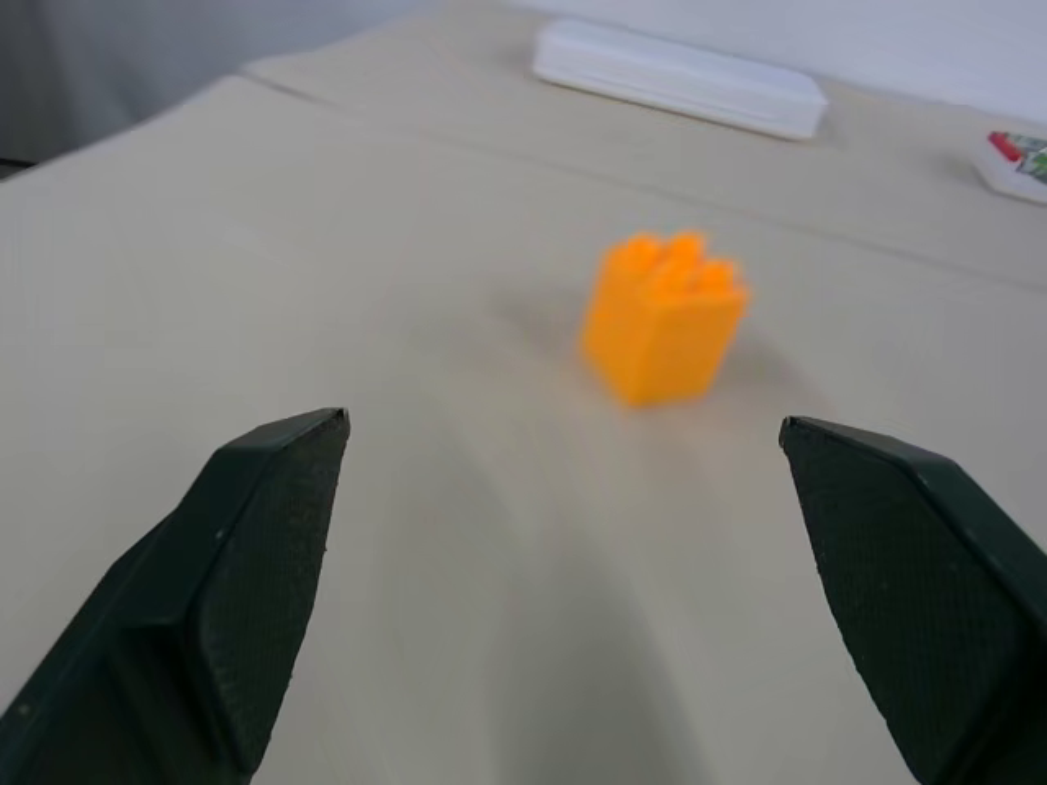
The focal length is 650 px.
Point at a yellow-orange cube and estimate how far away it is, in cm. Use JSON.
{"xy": [666, 309], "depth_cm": 17.3}
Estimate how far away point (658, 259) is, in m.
0.189
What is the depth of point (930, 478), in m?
0.071
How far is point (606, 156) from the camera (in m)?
0.347
